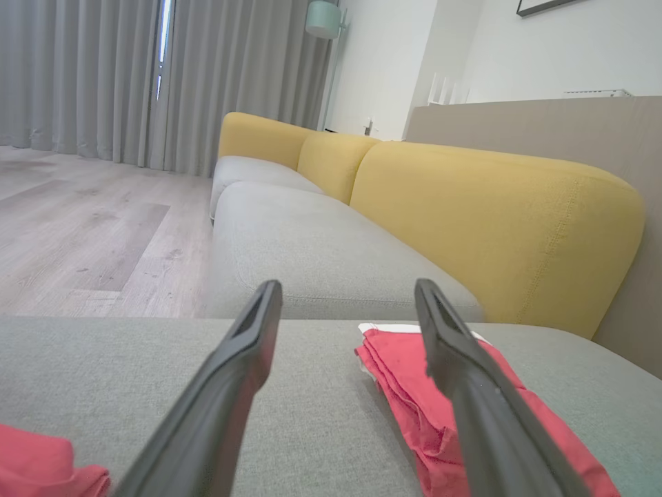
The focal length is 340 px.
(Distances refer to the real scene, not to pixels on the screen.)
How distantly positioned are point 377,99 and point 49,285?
6.492 ft

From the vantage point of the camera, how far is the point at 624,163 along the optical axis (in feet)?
2.674

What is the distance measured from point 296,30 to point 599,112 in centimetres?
302.4

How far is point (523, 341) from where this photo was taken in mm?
493

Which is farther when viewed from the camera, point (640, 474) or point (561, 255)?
point (561, 255)

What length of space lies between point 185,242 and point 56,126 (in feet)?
7.575

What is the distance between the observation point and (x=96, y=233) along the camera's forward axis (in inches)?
57.90

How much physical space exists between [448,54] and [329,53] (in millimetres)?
1899

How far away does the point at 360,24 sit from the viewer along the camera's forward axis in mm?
2646

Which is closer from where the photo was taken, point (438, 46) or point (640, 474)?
point (640, 474)

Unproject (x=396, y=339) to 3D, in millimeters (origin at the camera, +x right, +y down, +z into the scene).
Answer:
(61, 85, 309)

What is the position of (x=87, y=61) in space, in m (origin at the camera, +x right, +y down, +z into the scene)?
(-1.988, -1.534, 2.816)

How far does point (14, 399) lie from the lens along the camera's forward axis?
0.719 ft

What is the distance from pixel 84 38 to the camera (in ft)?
9.033

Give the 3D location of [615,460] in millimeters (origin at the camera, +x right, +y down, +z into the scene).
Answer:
(249, 186, 266)

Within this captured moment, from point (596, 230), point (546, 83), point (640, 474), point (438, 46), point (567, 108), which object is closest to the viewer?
point (640, 474)

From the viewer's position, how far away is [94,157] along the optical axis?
3.037 meters

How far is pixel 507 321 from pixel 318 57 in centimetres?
332.1

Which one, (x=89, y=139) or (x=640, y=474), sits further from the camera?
(x=89, y=139)

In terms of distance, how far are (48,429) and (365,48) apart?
2.848m

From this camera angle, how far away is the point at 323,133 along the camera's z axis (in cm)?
234.5

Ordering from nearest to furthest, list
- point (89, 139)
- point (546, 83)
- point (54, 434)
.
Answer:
1. point (54, 434)
2. point (546, 83)
3. point (89, 139)

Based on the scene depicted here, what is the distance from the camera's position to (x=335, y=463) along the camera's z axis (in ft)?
0.706
